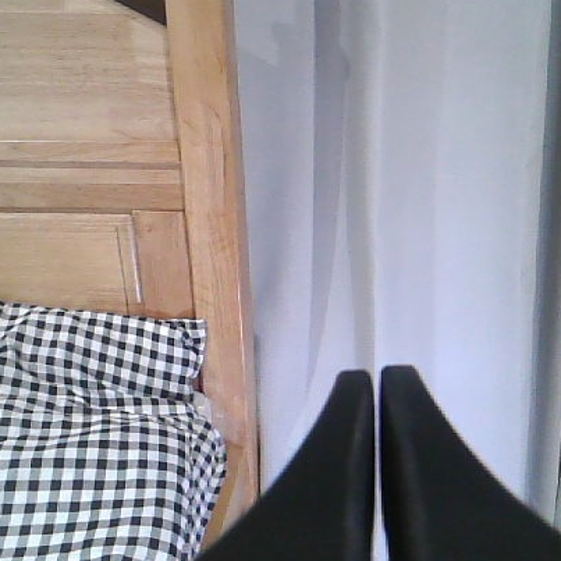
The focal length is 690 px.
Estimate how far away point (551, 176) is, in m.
1.004
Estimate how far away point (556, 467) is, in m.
1.190
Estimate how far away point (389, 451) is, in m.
0.096
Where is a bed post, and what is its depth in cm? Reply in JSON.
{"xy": [208, 203], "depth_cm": 81.8}
